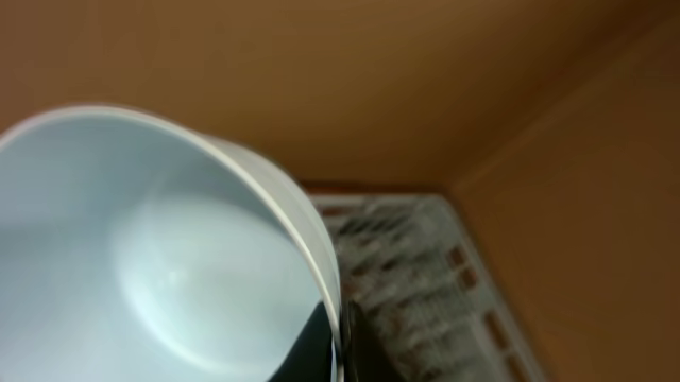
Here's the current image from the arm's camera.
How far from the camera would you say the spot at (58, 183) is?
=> 110 millimetres
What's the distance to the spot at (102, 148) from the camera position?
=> 108 millimetres
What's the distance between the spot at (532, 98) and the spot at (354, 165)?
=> 309 millimetres
